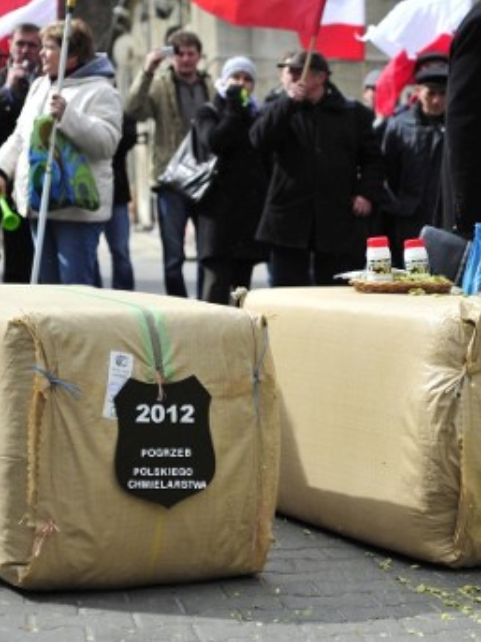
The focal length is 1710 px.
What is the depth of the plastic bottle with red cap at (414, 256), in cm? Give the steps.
Endpoints: (416, 237), (416, 274)
Actual size ≈ 14.0 cm
Apparent size = 274 - 237 = 37 px
Distance from the camera = focal length · actual size / apparent size = 1710 · 14.0 / 37 = 647.0 cm
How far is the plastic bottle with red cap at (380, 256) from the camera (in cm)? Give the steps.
Endpoints: (376, 235), (379, 281)
Actual size ≈ 17.2 cm
Apparent size = √((379 - 376)² + (281 - 235)²) = 46 px
Distance from the camera = focal length · actual size / apparent size = 1710 · 17.2 / 46 = 639.4 cm
